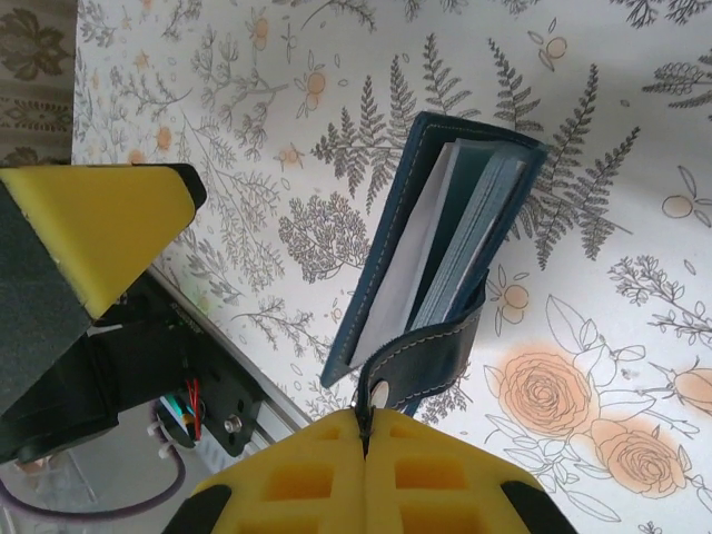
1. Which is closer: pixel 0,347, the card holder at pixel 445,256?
pixel 0,347
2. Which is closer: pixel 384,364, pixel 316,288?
pixel 384,364
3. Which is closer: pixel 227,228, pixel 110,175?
pixel 110,175
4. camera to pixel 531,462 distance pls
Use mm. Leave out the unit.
196
